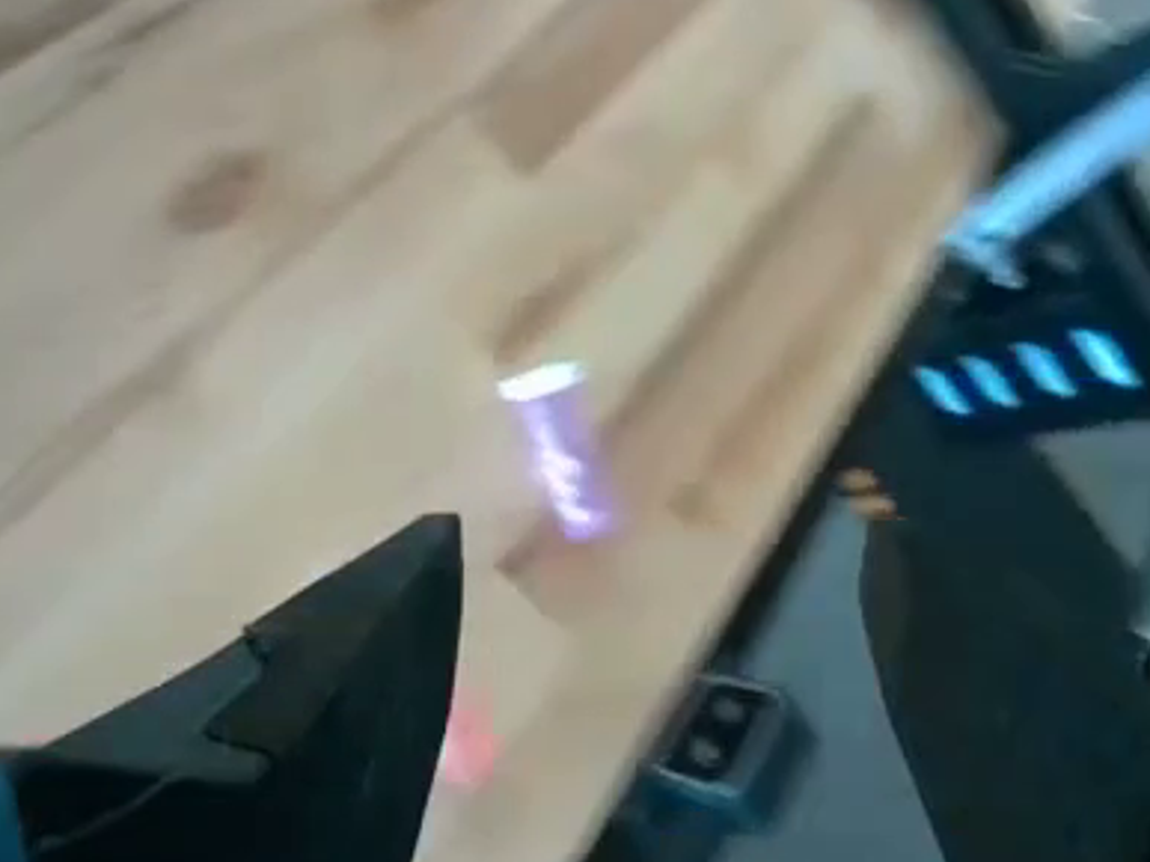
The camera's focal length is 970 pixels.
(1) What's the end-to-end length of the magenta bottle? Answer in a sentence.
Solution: Based on the photo, the length of the magenta bottle is estimated at 2.8 in.
